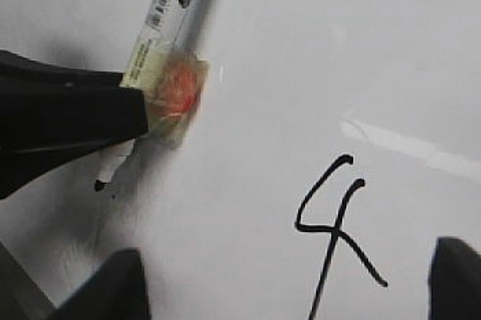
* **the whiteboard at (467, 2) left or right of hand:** Right.
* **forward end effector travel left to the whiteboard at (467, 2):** 11.2 cm.
